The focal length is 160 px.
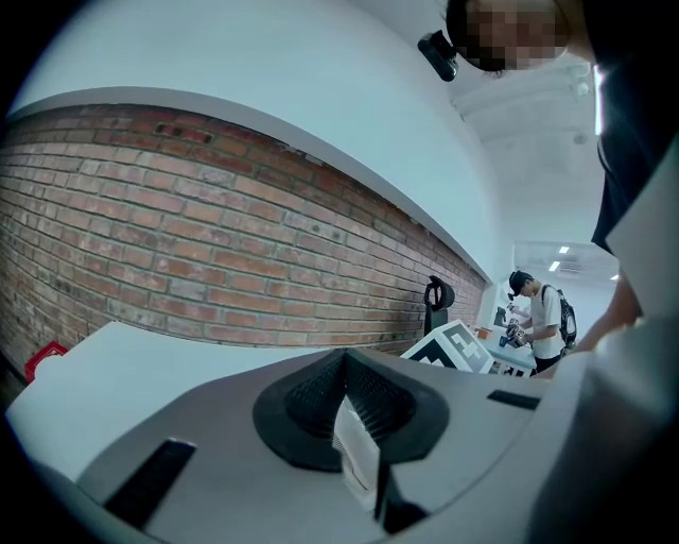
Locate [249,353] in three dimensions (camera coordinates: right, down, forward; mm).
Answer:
(-288, 263, 437)

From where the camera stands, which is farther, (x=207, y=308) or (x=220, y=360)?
(x=207, y=308)

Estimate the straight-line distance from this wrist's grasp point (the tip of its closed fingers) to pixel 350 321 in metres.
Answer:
0.583

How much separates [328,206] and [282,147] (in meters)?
0.266

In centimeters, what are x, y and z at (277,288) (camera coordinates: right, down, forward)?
(-20.7, 5.9, 50.4)

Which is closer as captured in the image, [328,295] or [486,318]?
[328,295]

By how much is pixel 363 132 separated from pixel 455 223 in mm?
762

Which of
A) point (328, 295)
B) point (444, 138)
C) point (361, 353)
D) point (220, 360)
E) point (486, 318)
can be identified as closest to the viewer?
point (361, 353)

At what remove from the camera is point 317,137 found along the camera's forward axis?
0.377 meters

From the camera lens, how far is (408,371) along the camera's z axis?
72 mm

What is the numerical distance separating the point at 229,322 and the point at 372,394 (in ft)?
1.704

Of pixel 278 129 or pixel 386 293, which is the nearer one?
pixel 278 129

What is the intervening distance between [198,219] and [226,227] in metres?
0.088

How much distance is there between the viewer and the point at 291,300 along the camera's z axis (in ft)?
1.743

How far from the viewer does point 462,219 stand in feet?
2.925

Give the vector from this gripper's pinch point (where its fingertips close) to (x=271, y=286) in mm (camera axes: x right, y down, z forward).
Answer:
(-232, -3, 383)

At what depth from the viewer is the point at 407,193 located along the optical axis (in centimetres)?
58.1

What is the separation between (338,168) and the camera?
1.669ft

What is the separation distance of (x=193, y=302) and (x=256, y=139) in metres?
0.549

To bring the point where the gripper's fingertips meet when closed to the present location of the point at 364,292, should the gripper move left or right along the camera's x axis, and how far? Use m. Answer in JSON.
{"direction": "right", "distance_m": 0.096}

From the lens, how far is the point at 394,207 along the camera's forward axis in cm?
73.2

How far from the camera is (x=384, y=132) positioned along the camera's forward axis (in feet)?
1.616

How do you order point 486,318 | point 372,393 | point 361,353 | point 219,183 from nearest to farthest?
1. point 372,393
2. point 361,353
3. point 219,183
4. point 486,318

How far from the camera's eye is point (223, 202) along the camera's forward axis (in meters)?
0.393

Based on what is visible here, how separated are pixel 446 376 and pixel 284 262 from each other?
0.510 metres

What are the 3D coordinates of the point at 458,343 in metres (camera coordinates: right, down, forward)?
(0.110, 0.068, 0.122)

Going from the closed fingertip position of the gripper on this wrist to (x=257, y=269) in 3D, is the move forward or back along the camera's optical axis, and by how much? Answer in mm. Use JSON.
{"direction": "forward", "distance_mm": 356}
